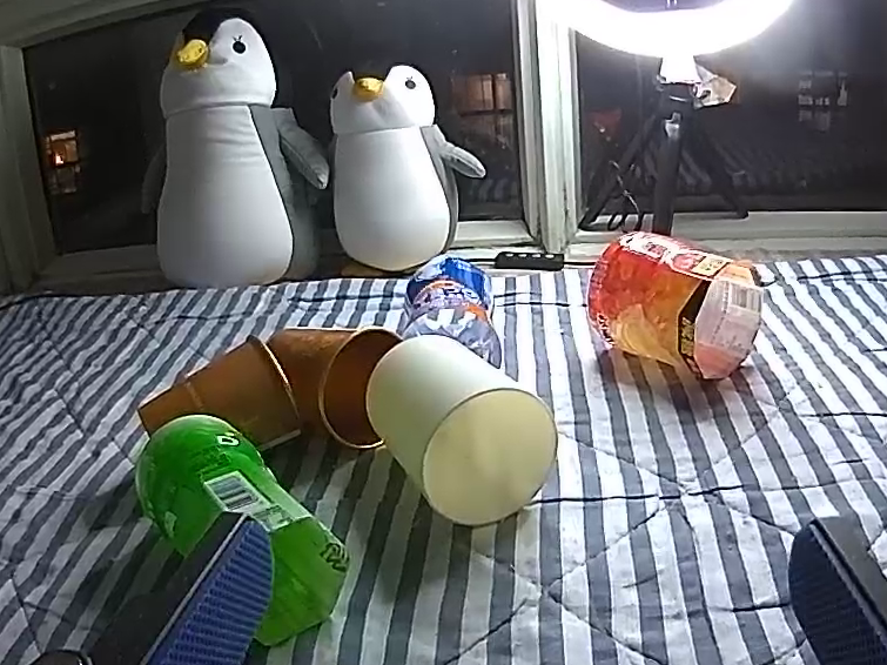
### If this image were projected onto a thin screen and watched from behind the screen, would the orange-red cup seen at (672,308) appear to the left or right of the cream cup seen at (466,431)?
left

### If the cream cup seen at (466,431) were nudged slightly to the right from the camera's view, would the cream cup seen at (466,431) and the orange-red cup seen at (672,308) end up further apart or closer together?
closer together

